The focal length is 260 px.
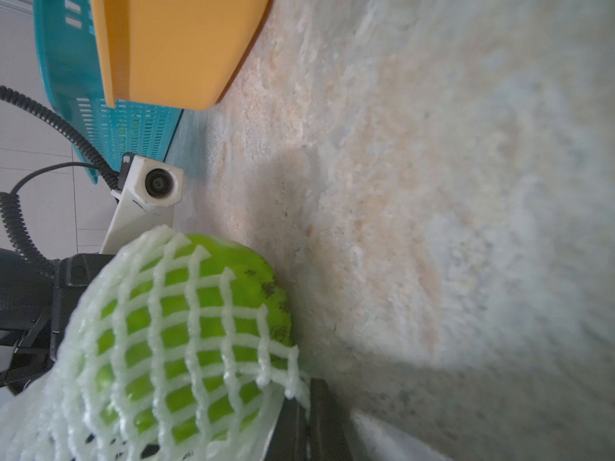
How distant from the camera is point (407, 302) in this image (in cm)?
6.7

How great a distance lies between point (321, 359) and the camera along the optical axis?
0.319 ft

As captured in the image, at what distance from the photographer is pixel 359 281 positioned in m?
0.081

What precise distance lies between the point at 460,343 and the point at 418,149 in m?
0.043

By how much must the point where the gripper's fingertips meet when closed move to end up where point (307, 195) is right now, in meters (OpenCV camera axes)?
(-0.001, -0.068, 0.012)

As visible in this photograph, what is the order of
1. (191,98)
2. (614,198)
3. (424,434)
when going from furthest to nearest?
(191,98) → (424,434) → (614,198)

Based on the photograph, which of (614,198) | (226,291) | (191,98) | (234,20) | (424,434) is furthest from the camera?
(191,98)

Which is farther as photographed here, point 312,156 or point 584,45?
point 312,156

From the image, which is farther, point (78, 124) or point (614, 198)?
point (78, 124)

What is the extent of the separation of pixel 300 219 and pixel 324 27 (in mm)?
65

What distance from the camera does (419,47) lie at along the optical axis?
64mm

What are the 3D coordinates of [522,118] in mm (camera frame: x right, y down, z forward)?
(39, -19, 47)

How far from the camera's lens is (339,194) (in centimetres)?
8.8

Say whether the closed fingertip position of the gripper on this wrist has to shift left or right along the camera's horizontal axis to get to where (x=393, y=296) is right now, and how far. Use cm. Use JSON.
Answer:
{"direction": "right", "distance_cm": 2.3}

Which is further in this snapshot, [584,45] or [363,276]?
[363,276]

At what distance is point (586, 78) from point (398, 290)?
0.164ft

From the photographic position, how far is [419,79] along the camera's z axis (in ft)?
0.210

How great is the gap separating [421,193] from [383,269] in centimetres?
2.2

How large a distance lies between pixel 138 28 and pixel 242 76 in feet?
0.185

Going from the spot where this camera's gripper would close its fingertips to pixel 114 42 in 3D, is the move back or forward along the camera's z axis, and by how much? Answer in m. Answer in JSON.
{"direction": "forward", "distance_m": 0.022}

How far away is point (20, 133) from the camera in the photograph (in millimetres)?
574

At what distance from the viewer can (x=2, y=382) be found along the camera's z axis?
0.727ft

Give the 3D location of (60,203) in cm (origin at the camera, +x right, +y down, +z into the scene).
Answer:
(-57.8, -5.9, 60.7)

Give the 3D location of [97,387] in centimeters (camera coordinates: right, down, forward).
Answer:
(-6.5, 4.6, 7.8)

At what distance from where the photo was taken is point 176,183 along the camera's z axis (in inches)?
9.61

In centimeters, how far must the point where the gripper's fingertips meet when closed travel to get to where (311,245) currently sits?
5.1
